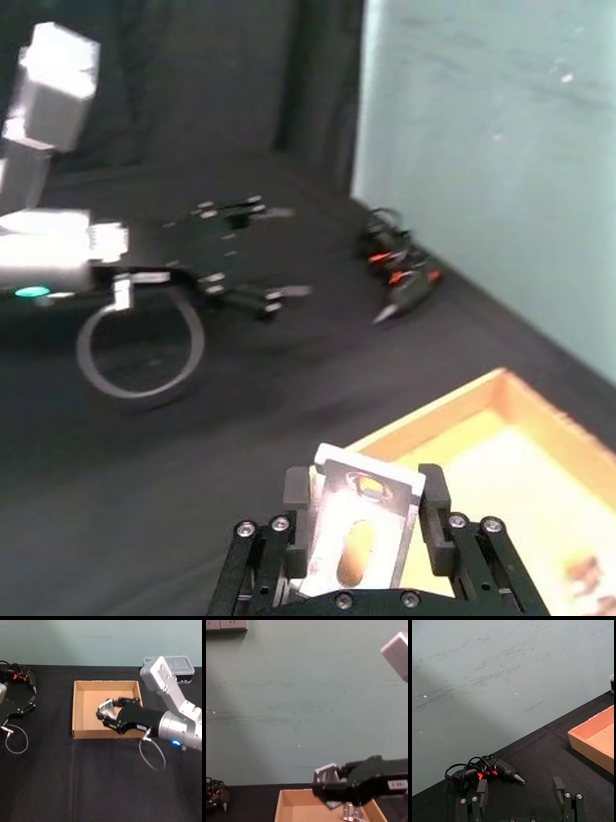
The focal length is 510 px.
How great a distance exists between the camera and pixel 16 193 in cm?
28.7

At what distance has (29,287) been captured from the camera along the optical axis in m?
0.33

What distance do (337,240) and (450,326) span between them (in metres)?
0.18

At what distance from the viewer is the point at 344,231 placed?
2.097 ft

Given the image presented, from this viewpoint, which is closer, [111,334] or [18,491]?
[18,491]

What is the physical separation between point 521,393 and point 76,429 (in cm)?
33.6

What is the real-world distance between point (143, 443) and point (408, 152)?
32.33 inches

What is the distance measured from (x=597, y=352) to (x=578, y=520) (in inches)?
19.47

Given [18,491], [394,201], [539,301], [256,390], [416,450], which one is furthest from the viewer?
[394,201]

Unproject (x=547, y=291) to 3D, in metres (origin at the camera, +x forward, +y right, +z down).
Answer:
(0.809, 0.391, -0.026)

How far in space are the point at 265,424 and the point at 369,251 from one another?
0.26 metres

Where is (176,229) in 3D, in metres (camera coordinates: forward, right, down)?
(0.362, -0.093, -0.056)

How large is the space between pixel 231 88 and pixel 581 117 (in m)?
0.53

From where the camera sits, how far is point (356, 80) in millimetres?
987

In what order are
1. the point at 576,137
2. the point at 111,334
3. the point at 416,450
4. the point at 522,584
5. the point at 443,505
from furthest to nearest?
the point at 576,137 → the point at 111,334 → the point at 416,450 → the point at 443,505 → the point at 522,584

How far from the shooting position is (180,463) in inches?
13.92

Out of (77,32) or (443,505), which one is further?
(77,32)

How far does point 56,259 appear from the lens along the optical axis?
32.1 centimetres

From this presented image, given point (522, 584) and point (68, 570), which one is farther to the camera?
point (68, 570)

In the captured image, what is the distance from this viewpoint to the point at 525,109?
0.76 m

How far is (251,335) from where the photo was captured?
0.47m

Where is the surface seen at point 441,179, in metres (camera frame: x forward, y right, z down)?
(0.944, 0.253, -0.244)

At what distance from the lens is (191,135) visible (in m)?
0.84
